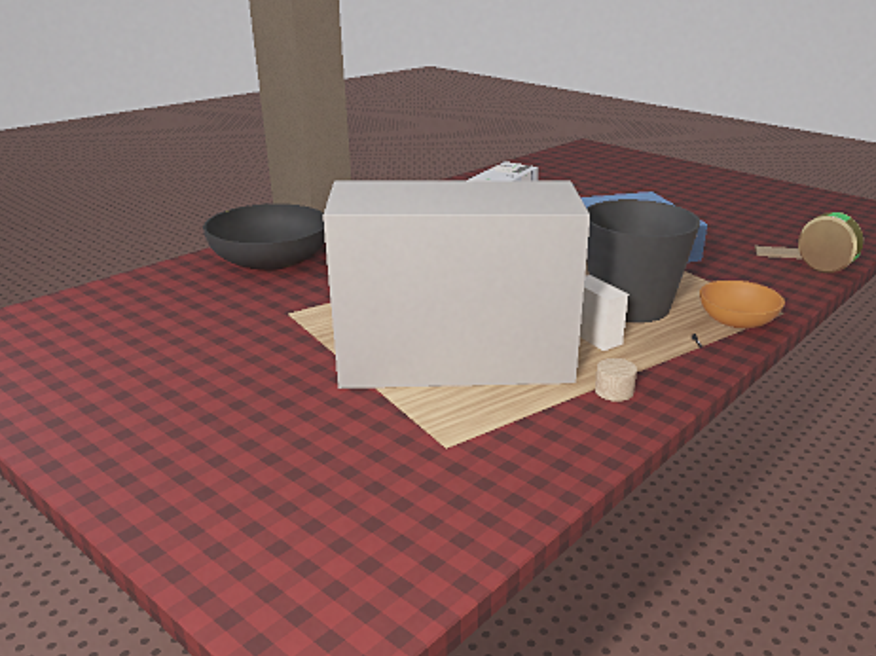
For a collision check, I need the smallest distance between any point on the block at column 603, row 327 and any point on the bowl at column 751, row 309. 0.124 m
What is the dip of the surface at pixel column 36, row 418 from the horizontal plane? 0°
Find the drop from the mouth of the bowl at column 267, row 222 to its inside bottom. 0.053 m
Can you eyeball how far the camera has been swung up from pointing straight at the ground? 64°
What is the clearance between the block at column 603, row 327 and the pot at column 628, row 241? 0.023 m
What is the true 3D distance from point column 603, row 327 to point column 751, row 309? 0.239 m
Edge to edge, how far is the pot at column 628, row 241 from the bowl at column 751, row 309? 0.027 m
